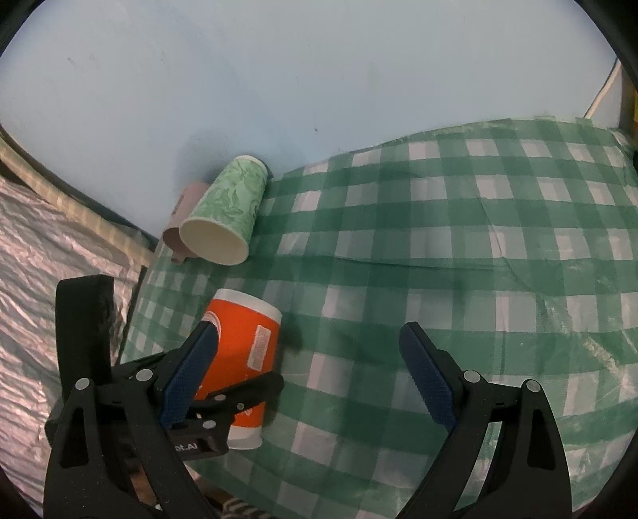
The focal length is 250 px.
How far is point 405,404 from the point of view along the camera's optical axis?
5.32 inches

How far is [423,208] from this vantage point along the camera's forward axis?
199 mm

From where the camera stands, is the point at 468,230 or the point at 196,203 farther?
the point at 196,203

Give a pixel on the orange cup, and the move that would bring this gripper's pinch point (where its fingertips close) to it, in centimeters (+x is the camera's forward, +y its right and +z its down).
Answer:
(243, 359), offset (2.4, -4.6, 3.2)

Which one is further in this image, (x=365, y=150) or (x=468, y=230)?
(x=365, y=150)

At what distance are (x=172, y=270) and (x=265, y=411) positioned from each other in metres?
0.30

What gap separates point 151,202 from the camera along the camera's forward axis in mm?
433

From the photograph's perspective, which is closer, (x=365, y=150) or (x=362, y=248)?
(x=362, y=248)

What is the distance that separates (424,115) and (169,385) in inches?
12.01

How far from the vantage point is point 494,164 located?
177mm

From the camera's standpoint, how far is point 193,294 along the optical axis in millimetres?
308

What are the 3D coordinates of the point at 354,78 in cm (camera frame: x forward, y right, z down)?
(19.7, 4.4, -18.2)

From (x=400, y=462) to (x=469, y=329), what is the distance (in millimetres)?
102

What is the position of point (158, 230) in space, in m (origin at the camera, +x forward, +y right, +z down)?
(0.541, -0.389, -0.073)

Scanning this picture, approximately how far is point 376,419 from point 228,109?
1.118ft

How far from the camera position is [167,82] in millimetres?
202

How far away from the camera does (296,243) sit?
0.26 meters

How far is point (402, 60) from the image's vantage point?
166 mm
